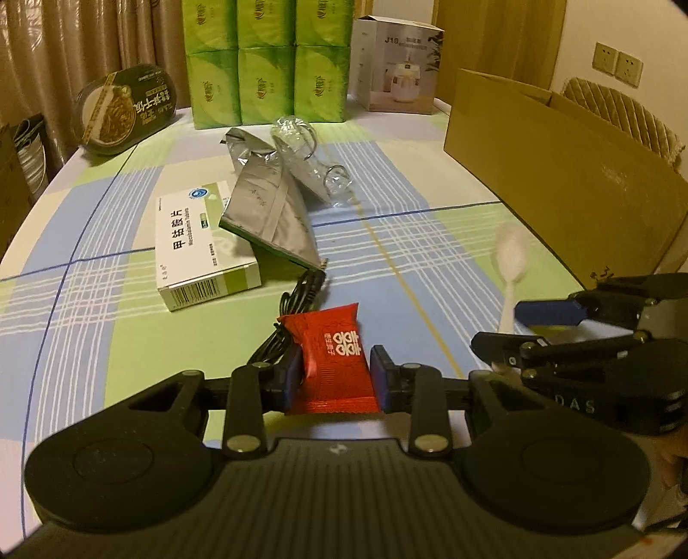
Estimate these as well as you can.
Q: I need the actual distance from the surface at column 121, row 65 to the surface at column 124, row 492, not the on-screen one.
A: My estimate is 151.6 centimetres.
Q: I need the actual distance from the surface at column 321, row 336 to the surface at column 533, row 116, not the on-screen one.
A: My estimate is 29.6 centimetres.
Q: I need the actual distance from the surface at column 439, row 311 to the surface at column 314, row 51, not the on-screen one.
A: My estimate is 40.5 centimetres.
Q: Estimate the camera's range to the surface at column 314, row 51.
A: The surface at column 314, row 51 sits about 38.6 centimetres away.
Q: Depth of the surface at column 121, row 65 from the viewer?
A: That's 88.8 centimetres.
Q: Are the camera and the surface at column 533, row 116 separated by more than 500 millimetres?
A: No.
